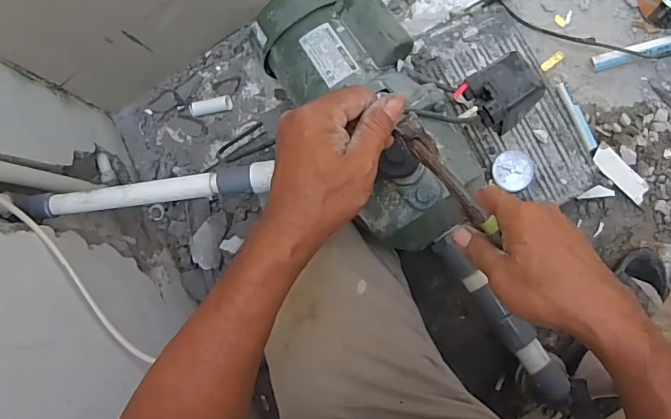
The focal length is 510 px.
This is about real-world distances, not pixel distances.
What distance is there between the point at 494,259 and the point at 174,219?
0.64 meters

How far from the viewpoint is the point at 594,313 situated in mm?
300

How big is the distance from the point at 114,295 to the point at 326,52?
0.42 m

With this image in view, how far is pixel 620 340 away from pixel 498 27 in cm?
55.9

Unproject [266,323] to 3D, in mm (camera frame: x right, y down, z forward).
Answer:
(-49, 80, 349)

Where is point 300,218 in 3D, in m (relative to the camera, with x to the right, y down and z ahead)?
(-0.023, 0.006, 0.340)

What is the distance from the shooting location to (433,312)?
0.81 metres

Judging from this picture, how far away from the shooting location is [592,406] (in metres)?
0.49

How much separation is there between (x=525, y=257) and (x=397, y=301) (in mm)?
272

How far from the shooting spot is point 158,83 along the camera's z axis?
0.90 metres

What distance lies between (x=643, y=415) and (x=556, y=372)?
27.4cm

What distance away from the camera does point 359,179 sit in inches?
13.57

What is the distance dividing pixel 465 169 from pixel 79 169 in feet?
1.91

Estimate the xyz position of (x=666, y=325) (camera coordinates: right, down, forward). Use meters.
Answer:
(0.429, 0.165, 0.553)

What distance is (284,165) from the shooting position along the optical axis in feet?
1.15

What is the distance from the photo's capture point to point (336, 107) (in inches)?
13.65

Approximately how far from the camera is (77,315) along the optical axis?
1.766 feet

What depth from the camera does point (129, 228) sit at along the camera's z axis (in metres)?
0.82
